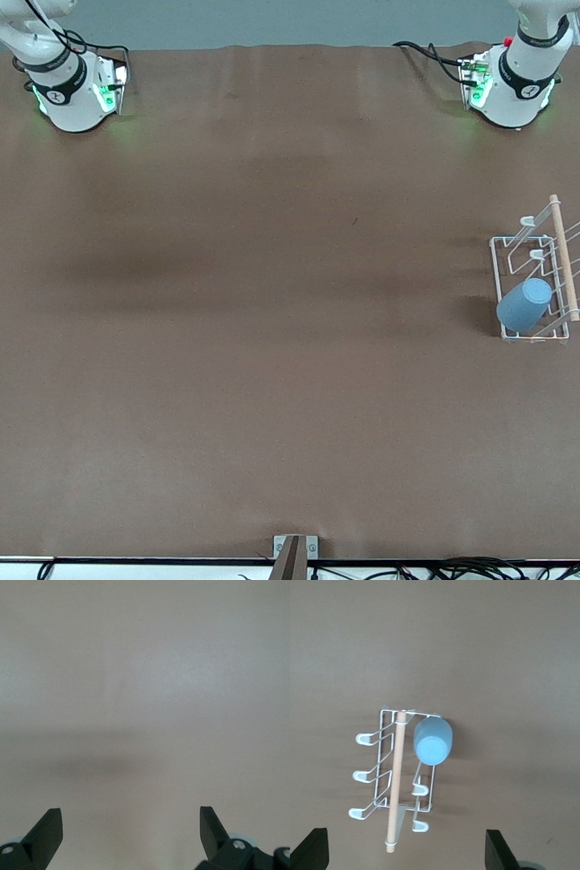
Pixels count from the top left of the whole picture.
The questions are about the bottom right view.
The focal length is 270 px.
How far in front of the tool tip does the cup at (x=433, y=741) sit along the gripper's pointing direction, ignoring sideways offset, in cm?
28.4 cm.

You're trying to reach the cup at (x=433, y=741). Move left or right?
Right.

